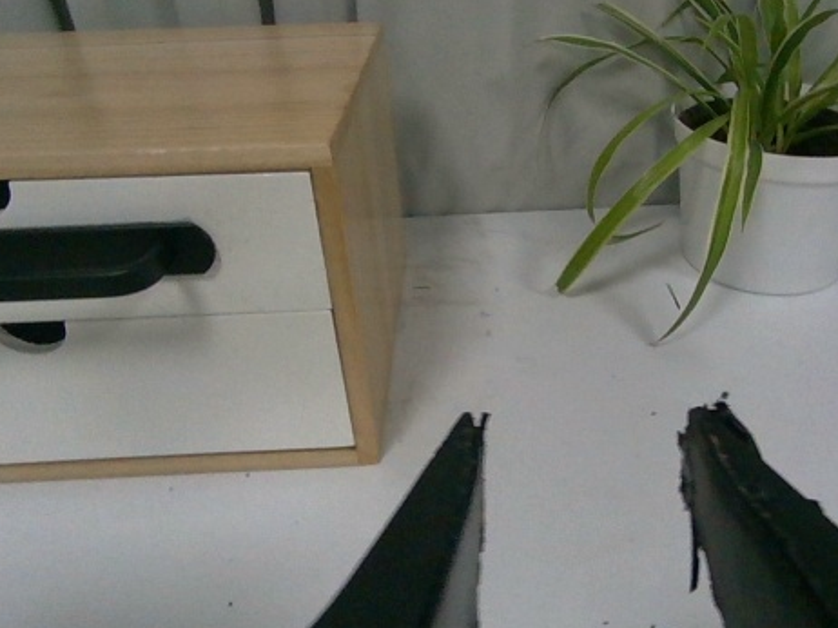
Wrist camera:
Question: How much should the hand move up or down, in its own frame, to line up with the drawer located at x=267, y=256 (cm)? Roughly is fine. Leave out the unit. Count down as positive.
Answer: 11

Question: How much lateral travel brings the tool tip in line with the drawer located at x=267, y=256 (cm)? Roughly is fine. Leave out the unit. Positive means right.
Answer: -12

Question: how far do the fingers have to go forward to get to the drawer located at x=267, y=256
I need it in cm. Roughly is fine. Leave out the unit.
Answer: 23

